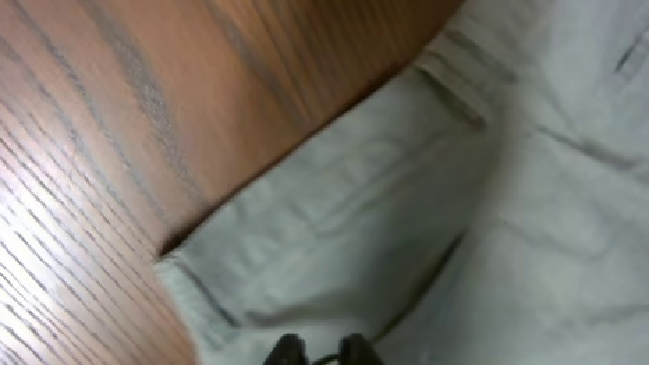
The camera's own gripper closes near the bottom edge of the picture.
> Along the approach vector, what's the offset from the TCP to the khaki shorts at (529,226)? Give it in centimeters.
Roughly 18.4 centimeters.
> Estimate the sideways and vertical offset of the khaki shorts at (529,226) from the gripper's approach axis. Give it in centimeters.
Move 13.5 centimeters to the right and 7.4 centimeters down.
